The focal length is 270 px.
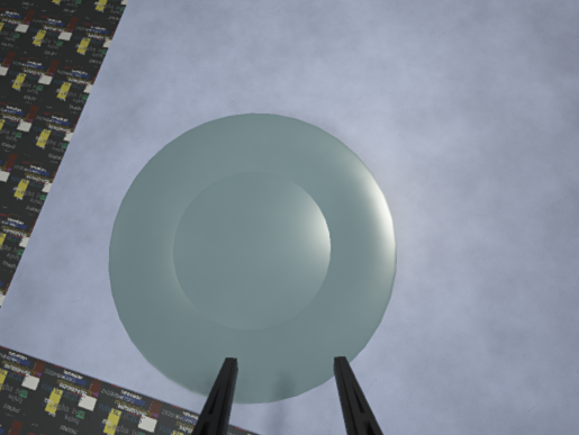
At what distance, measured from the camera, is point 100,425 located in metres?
0.927

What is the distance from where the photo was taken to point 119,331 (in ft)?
0.791

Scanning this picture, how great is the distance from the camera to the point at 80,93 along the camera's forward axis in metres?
1.246

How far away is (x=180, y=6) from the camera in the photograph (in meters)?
0.320

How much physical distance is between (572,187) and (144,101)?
1.385 ft

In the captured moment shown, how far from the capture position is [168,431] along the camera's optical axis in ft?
3.000

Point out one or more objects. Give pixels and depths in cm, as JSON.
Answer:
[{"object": "plate", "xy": [252, 256], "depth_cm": 24.7}]

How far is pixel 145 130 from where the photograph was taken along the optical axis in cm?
28.6

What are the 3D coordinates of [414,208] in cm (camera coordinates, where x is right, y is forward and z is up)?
(11.5, 25.5, 0.8)

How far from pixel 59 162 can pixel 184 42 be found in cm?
124.1

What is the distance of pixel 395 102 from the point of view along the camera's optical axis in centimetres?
28.0

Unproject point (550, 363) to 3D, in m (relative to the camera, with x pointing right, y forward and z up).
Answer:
(0.211, 0.221, -0.119)

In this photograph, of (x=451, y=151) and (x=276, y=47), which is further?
(x=276, y=47)

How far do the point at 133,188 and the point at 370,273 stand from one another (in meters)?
0.230

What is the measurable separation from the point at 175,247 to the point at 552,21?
43.5cm

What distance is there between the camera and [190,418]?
0.921 m
